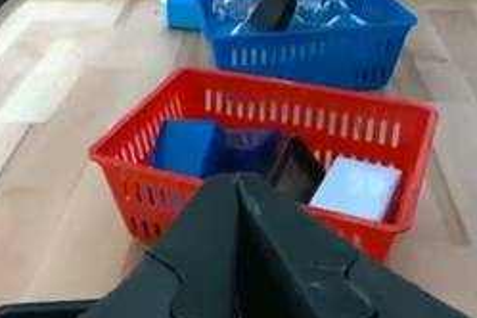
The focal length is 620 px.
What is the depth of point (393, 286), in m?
0.066
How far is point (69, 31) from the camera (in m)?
0.608
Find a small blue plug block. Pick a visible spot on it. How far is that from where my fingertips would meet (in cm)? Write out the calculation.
Where the fingertips would meet: at (235, 198), depth ≈ 11.0 cm
Small blue plug block: at (186, 154), depth ≈ 33.7 cm
Ahead = object depth - fingertip depth = 33.7 - 11.0 = 22.7 cm
Right of the fingertips ≈ -0.5 cm
Down from the fingertips ≈ 1.6 cm
Distance = sqrt(ahead^2 + right^2 + down^2) = sqrt(22.7^2 + (-0.5)^2 + 1.6^2) = 22.8 cm
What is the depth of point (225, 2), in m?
0.449
